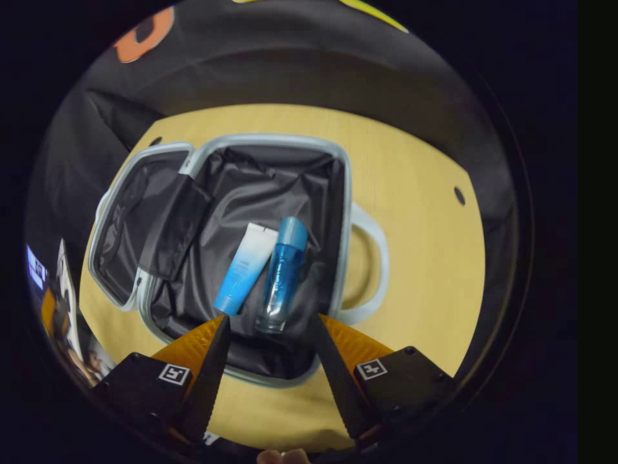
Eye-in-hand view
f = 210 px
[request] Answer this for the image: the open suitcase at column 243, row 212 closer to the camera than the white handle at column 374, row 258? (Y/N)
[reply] Y.
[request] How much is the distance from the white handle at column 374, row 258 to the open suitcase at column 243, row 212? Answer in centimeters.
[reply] 21.8 centimeters.
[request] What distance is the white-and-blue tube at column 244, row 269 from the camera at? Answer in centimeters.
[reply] 24.5 centimeters.
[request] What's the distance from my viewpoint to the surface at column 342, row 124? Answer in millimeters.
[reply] 473 millimeters.
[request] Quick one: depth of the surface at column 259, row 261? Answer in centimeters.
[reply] 25.2 centimeters.
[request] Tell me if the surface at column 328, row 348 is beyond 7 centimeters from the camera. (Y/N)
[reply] Y.
